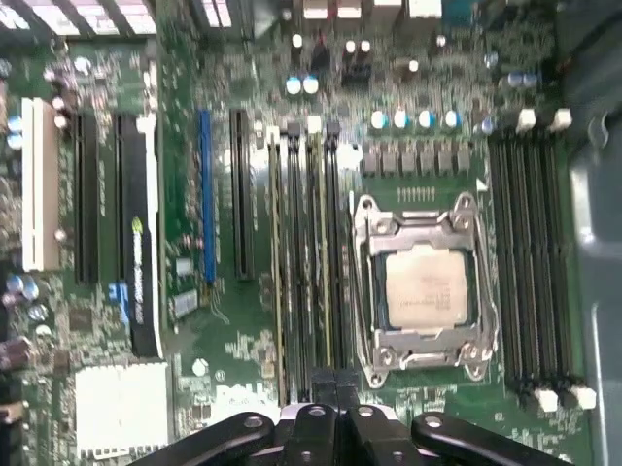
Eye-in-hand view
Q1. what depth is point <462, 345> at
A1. Around 20.5 centimeters.

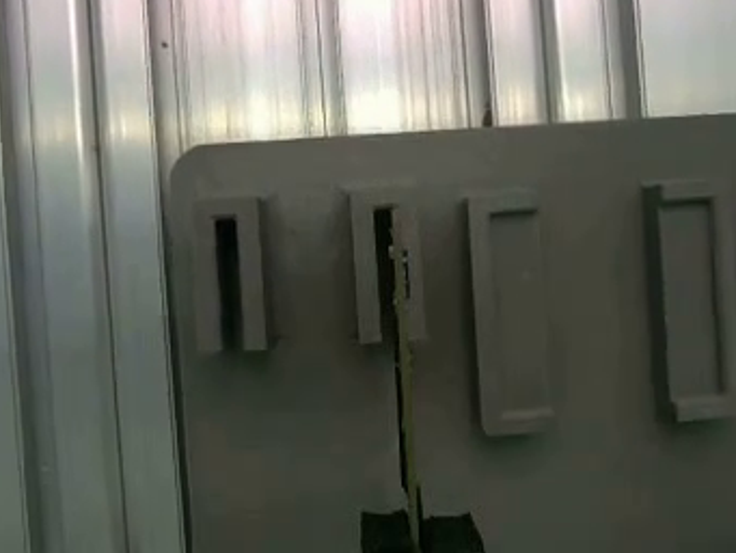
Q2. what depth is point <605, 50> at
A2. Around 22.4 centimeters.

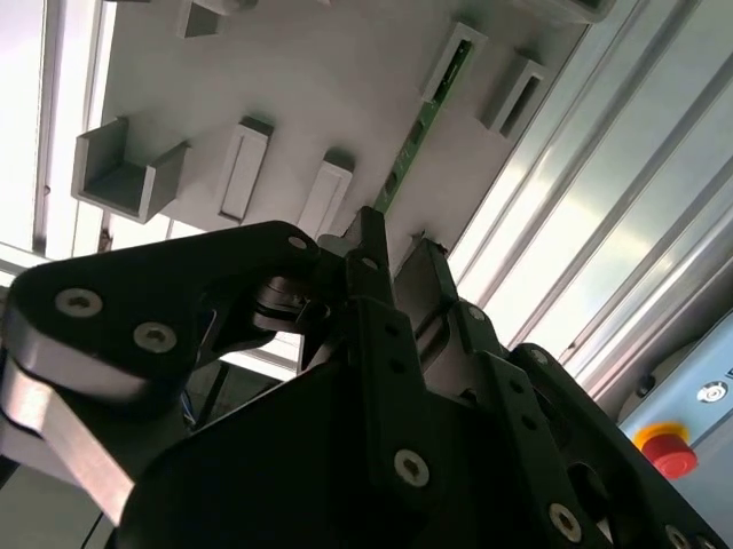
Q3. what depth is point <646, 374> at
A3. Around 32.3 centimeters.

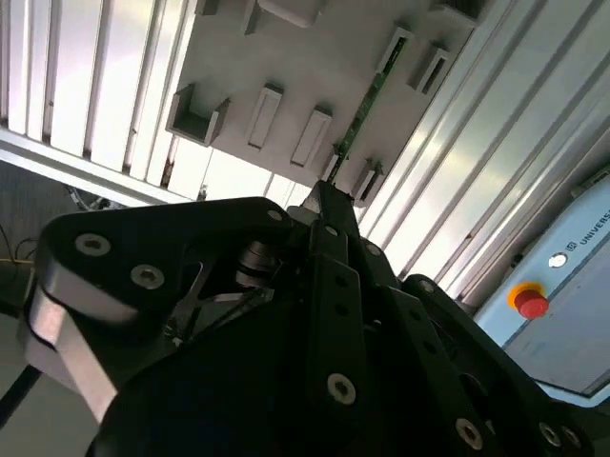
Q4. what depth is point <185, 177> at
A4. Around 38.3 centimeters.

